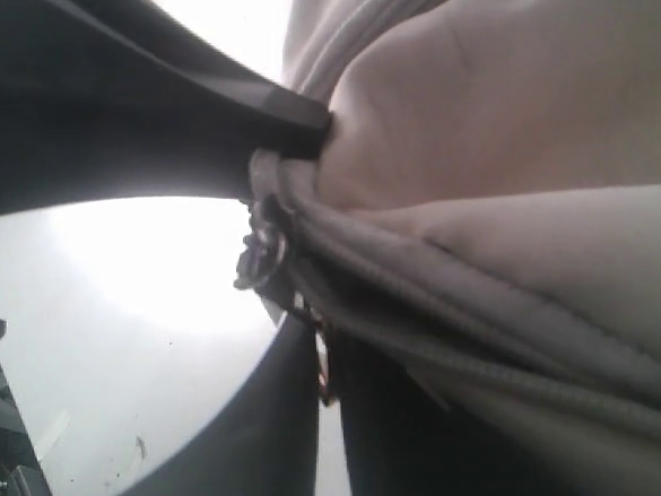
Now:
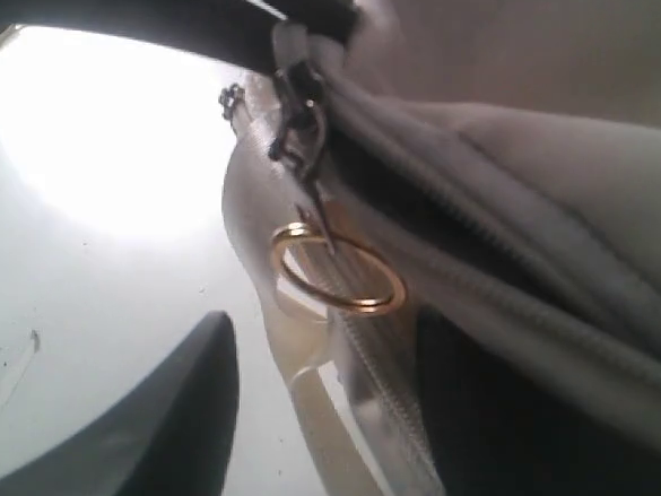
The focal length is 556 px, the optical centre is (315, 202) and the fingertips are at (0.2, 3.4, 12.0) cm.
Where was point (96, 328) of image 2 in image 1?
[192, 425]
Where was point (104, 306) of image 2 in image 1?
[196, 402]
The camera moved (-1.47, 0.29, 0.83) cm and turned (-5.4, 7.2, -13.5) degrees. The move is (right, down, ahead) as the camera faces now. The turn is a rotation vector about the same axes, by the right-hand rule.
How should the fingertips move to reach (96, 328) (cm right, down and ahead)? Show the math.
Same point in image 1: (192, 425)
Lens distortion: small
Corrected for the turn = (192, 425) rotated by (5.4, -7.2, 13.5) degrees = (78, 332)
Parallax in x = 78 - 96 = -18 px
Pixels from centre = 78 - 315 = -237 px
Depth = (focal length * move right - pixels from centre * move ahead) / parallax = (556 * (-1.47) - (-237) * 0.83) / (-18) = (-817.32 - (-196.71)) / (-18) = -620.61 / (-18) = 34.5 cm
Right of the camera: about -13.4 cm
Down from the camera: about 7.7 cm
From the fingertips = (right, down, depth) - fingertips = (-13.4, 7.7, 34.5) - (0.2, 3.4, 12.0) = (-13.6, 4.3, 22.5) cm
Would the fingertips close on that exact spot? no
